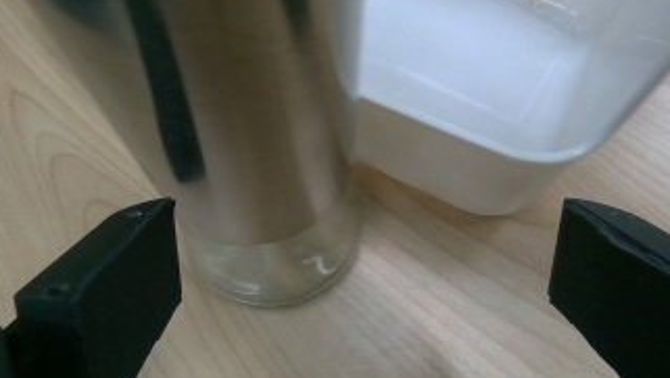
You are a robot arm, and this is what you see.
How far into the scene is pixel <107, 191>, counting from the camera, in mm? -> 178 mm
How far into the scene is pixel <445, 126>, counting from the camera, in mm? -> 126 mm
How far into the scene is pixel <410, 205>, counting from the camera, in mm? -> 174 mm
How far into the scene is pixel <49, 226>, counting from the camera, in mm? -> 170 mm
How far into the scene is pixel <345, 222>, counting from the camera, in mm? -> 170 mm
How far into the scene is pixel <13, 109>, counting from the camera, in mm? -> 198 mm
